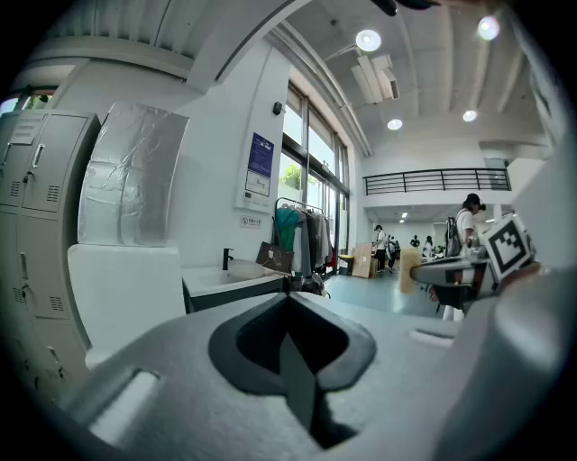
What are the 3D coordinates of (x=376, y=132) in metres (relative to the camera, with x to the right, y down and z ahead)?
(3.745, -4.074, 4.471)

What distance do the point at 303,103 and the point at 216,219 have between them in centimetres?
329.9

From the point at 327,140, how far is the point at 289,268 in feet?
12.266

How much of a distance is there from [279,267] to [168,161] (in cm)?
121.9

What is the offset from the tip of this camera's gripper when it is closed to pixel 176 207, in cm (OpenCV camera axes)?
(-81.5, -20.5, 70.7)

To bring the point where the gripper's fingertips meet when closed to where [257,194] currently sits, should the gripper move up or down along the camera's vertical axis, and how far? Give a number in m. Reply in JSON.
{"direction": "up", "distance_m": 0.392}

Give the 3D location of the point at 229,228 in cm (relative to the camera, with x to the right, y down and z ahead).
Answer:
(-52.4, -0.2, 116.2)

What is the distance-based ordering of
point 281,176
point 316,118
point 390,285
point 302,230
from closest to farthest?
point 302,230, point 281,176, point 390,285, point 316,118

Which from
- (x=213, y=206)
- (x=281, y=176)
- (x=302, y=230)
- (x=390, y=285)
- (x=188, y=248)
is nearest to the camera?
(x=188, y=248)

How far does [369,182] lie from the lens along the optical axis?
16.035ft

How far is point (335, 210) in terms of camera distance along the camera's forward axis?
138.31 inches

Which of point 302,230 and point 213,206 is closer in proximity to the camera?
point 213,206

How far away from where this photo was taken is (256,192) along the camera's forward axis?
1.318 metres

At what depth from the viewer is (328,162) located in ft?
10.920

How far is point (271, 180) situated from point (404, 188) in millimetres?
5278

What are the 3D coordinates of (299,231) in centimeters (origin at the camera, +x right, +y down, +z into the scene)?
(13.1, 3.8, 151.2)

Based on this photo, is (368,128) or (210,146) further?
(368,128)

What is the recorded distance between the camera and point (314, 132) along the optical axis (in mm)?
2838

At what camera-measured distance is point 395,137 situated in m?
4.120

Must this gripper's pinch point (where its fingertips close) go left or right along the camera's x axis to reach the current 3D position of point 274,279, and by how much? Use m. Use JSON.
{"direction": "left", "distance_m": 0.111}

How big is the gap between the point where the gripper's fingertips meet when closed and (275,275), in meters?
0.985

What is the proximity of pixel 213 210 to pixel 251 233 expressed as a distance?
43.4cm

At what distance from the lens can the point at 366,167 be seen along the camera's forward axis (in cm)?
492.2

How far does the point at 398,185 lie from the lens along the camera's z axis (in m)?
4.186

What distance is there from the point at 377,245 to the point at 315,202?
2.669m

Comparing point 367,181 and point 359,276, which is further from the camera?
point 367,181

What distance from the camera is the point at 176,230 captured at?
82.1 cm
